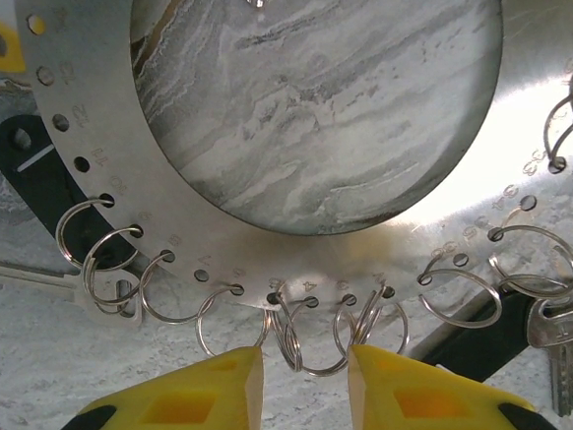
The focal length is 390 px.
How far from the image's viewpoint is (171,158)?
108mm

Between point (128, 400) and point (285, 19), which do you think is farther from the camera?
point (285, 19)

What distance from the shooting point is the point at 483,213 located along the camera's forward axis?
4.01 inches

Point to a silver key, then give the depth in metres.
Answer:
(563, 327), 0.112 metres

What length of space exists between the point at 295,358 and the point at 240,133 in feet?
0.249

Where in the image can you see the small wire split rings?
[302,341]

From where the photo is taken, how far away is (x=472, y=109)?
0.315 ft

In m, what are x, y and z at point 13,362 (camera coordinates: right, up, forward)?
(-0.100, -0.054, 0.142)

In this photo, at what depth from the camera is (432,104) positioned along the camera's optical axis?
3.80 inches

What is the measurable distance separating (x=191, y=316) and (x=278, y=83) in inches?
2.98

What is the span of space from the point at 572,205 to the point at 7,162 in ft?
0.517

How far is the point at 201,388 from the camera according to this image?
7.1cm

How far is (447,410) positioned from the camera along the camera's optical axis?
0.212 feet

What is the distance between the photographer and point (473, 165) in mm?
98

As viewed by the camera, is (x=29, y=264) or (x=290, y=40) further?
(x=29, y=264)

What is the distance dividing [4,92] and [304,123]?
0.267 ft

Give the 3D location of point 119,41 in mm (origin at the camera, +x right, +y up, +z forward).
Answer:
(-41, 43, 97)

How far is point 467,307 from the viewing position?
11.7 cm

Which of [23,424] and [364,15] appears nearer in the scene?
[364,15]
